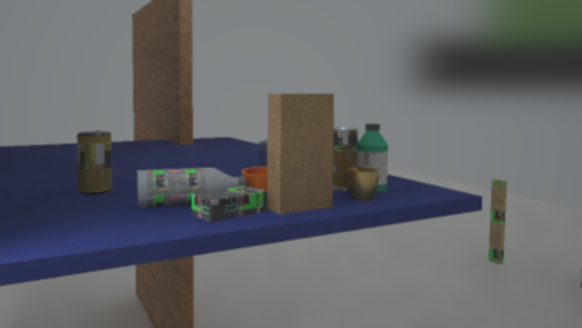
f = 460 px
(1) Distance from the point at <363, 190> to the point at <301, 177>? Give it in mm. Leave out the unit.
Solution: 147
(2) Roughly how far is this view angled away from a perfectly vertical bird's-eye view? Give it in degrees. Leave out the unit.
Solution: 81
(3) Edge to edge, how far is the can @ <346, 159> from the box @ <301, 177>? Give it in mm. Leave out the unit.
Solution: 101
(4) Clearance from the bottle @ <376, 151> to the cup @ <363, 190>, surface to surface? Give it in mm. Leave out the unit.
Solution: 42
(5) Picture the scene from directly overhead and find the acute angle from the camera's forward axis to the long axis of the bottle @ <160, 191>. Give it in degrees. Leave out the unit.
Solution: 71
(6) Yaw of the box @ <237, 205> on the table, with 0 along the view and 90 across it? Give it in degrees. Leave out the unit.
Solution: 48
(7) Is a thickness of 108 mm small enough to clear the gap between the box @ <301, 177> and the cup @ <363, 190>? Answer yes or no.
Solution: no
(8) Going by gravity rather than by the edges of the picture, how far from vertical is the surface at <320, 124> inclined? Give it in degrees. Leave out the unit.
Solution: 0
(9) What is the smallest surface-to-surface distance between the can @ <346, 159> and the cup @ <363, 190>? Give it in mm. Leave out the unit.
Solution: 25
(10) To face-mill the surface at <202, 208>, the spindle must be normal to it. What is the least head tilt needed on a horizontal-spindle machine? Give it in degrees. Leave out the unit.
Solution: 0
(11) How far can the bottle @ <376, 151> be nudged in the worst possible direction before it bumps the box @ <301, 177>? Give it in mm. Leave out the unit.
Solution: 148
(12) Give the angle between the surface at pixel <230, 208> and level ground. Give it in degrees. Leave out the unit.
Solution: 90
